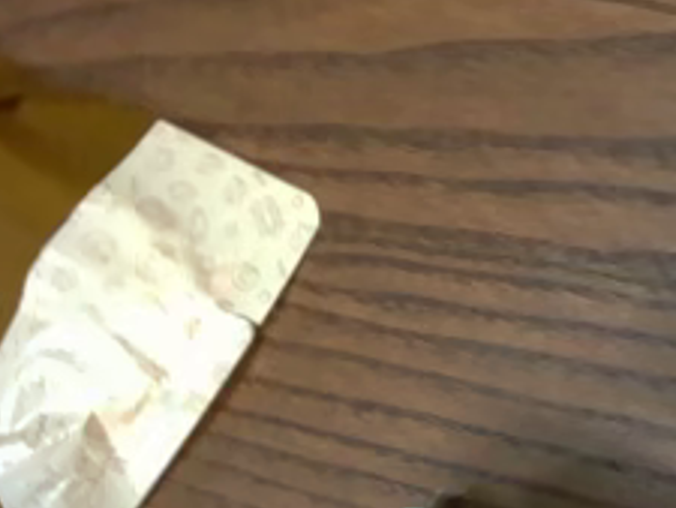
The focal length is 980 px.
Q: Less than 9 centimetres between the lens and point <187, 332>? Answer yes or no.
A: No.
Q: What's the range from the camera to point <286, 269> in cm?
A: 19.9 centimetres.
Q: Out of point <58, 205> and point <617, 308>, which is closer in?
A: Point <617, 308>.
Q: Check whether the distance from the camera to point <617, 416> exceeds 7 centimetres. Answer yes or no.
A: Yes.
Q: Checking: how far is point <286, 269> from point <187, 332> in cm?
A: 2.3 centimetres.
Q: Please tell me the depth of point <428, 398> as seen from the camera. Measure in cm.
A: 18.2 centimetres.
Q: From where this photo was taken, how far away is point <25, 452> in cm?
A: 19.8 centimetres.
